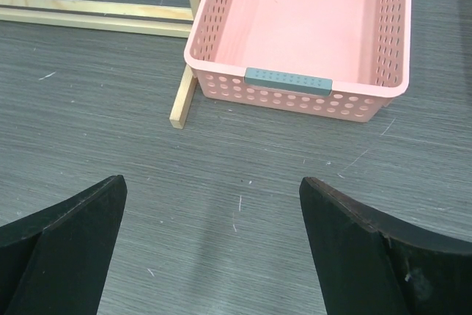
The gripper must shift which way to line up with the pink basket at pixel x=299, y=44, left or right?
right
Determine the axial distance between the fingertips and the pink basket at pixel x=299, y=44. (in meters) Leave out the unit.
0.274
